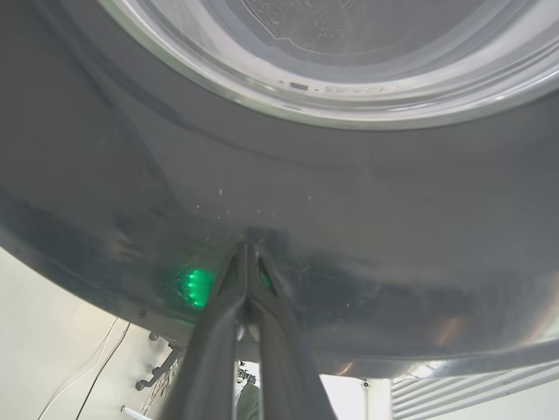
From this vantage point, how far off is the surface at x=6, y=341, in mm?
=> approx. 534 millimeters
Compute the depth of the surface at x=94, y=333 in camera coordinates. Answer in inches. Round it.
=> approx. 37 inches
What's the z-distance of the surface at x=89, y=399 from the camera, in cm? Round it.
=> approx. 94 centimeters
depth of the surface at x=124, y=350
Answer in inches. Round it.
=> approx. 46 inches
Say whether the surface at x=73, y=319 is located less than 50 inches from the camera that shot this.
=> yep
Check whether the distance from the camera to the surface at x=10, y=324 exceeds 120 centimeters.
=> nope
